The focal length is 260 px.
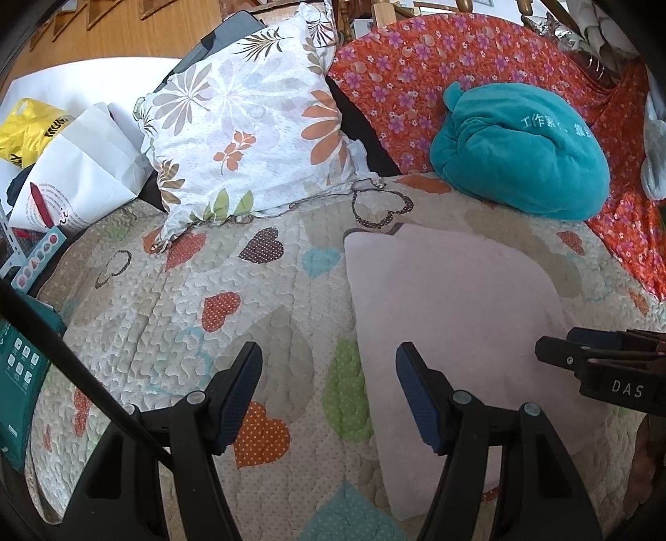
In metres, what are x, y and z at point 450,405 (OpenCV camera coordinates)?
(0.040, 0.042, 0.071)

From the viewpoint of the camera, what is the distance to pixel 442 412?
0.07 meters

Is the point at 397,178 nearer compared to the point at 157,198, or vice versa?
the point at 397,178

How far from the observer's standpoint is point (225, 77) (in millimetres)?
321

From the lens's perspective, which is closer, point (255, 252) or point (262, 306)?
point (262, 306)

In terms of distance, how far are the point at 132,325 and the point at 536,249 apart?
582mm

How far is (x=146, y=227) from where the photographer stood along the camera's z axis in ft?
1.62

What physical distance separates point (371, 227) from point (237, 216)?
0.24 m

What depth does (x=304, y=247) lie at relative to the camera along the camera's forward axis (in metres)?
0.35

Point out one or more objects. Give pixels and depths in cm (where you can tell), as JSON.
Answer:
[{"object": "green box", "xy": [21, 375]}, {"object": "orange flowered cover", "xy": [416, 63]}, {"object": "quilt", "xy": [187, 300], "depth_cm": 31.4}, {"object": "teal plush cushion", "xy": [520, 154], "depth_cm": 27.0}, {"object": "floral pillow", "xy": [246, 125], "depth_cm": 36.1}]

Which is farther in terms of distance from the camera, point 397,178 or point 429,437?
point 397,178

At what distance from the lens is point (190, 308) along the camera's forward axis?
0.991 ft

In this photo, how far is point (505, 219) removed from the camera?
32.0 centimetres

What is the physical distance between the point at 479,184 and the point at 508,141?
0.295ft

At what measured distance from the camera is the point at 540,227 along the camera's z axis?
0.982 feet

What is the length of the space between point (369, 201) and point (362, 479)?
0.37 m

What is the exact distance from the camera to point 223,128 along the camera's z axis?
1.196ft

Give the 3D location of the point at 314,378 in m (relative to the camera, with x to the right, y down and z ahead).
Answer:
(-0.013, 0.087, 0.212)
